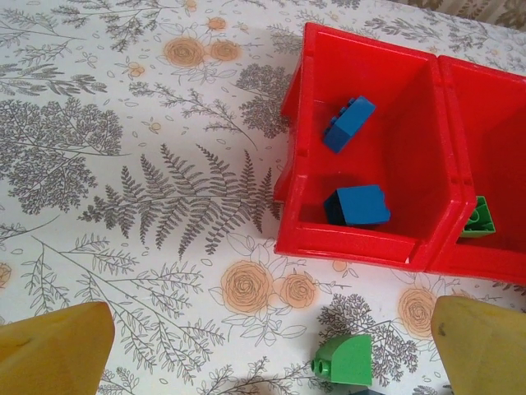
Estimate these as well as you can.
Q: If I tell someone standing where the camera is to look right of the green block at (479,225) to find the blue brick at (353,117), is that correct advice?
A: no
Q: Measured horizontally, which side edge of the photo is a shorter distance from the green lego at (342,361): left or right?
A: right
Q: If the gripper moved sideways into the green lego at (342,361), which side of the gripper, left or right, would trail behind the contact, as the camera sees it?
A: left
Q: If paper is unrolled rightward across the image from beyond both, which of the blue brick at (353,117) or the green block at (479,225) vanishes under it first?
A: the blue brick
